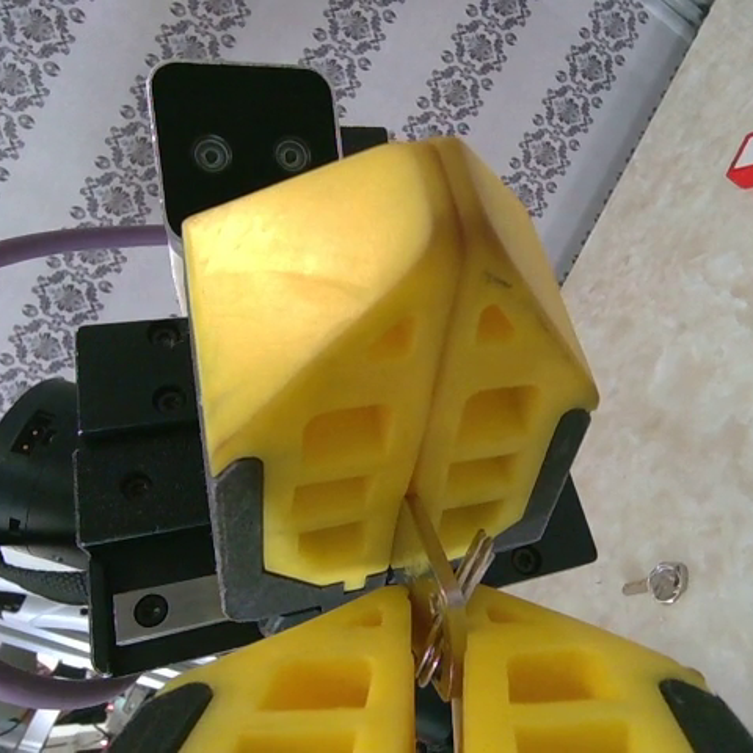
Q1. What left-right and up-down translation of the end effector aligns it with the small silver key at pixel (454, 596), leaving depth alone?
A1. right 0.1 inches and up 0.6 inches

